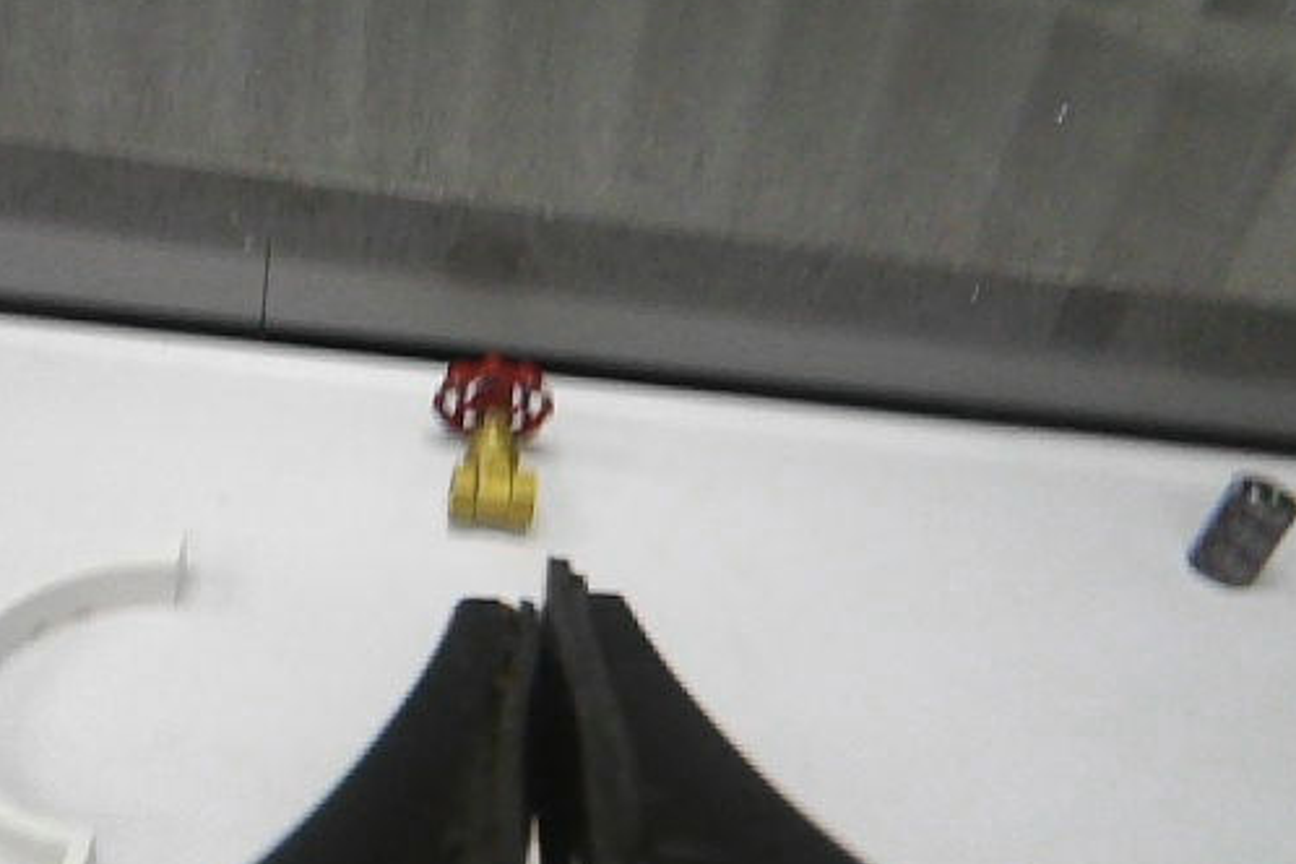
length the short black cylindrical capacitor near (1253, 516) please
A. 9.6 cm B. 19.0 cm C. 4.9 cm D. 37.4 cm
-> C
